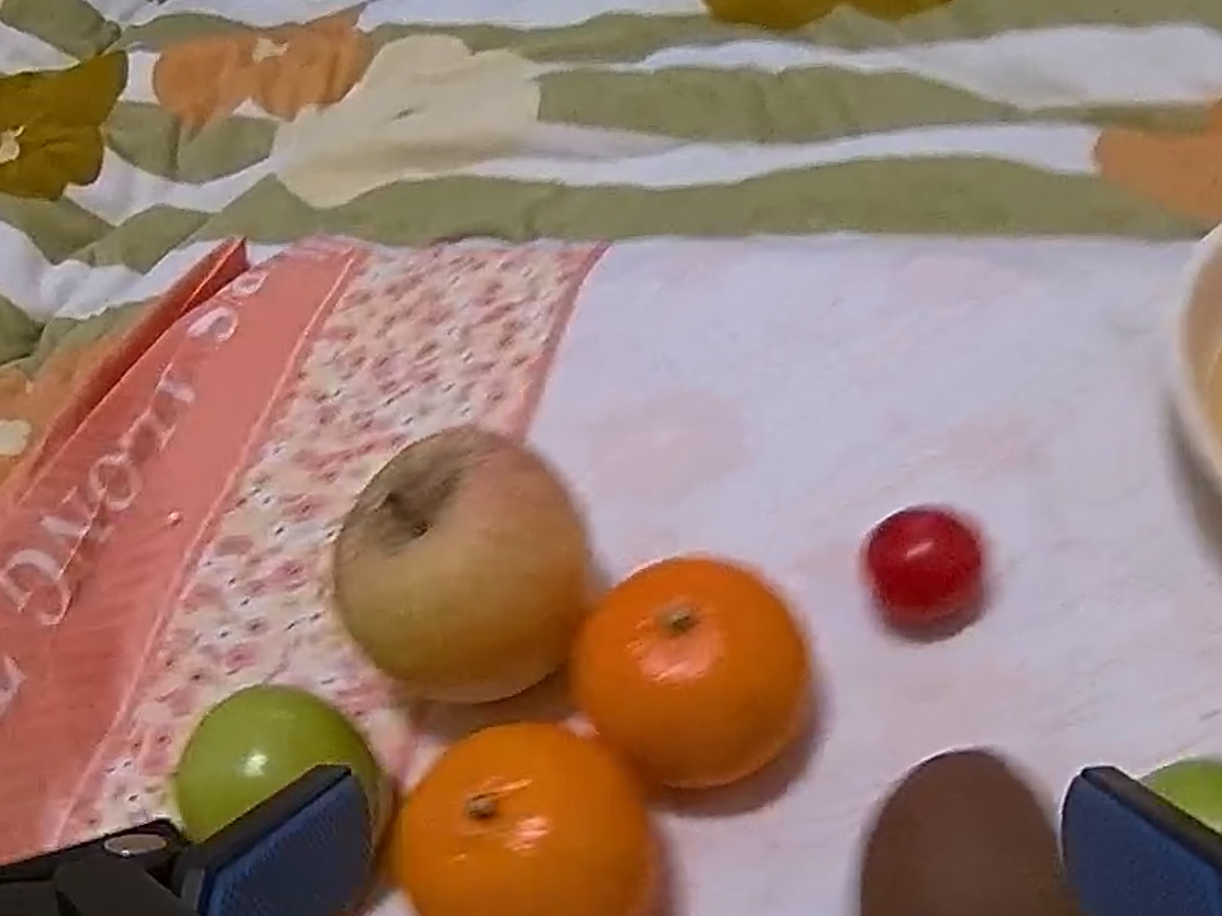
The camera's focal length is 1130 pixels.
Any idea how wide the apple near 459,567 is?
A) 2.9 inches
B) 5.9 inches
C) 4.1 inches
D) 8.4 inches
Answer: A
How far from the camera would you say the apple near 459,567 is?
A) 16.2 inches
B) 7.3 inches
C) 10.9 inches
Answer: C
